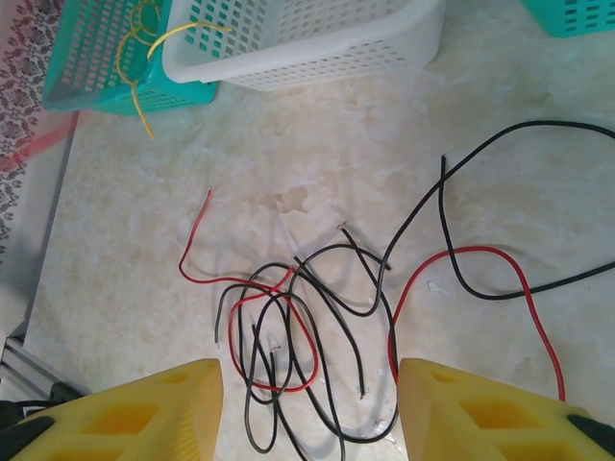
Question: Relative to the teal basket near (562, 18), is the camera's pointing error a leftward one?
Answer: yes

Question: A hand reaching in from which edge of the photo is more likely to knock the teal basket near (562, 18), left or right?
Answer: right

